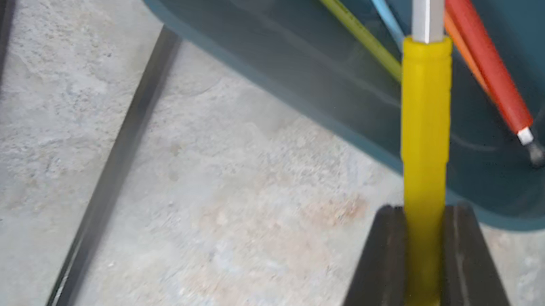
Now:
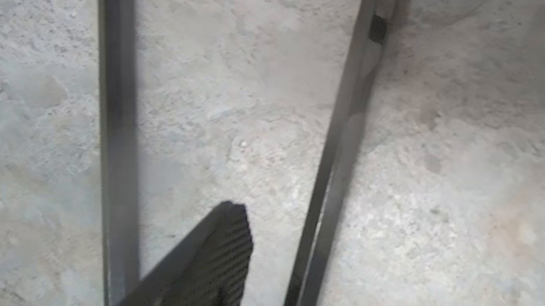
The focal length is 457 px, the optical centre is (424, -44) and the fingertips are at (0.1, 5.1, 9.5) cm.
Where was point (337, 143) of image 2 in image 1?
[115, 162]
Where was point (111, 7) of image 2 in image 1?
out of view
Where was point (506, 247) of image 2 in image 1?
[209, 226]
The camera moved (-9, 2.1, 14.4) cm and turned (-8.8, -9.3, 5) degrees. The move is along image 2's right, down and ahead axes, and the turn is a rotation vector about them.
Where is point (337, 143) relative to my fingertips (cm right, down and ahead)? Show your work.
In image 1: (115, 162)
Lens distortion: small
Without the rotation = (115, 162) rotated by (8.8, 9.3, -5) degrees = (239, 89)
Parallax in x = 239 - 337 = -98 px
Pixels from centre = 239 - 424 = -185 px
Depth = (focal length × move right - pixels from centre × move ahead) / parallax = (457 × (-9) - (-185) × 14.4) / (-98) = (-4113 - (-2664)) / (-98) = -1449 / (-98) = 14.8 cm
Right of the camera ≈ -2.8 cm
Down from the camera ≈ 5.6 cm
From the fingertips = (right, down, depth) - fingertips = (-2.8, 5.6, 14.8) - (0.1, 5.1, 9.5) = (-2.9, 0.5, 5.3) cm
Would the fingertips close on that exact spot? no
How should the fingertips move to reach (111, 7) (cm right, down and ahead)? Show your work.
In image 1: out of view, so can't triangulate
Depth ≈ 14.6 cm
Right of the camera = (x - centre x) × depth / focal length = (111 - 424) × 14.6 / 457 = -10.0 cm
Down from the camera = (y - centre y) × depth / focal length = (7 - (-44)) × 14.6 / 457 = 1.6 cm
From the fingertips = (right, down, depth) - fingertips = (-10.0, 1.6, 14.6) - (0.1, 5.1, 9.5) = (-10.1, -3.5, 5.1) cm
Would the fingertips close on that exact spot? no
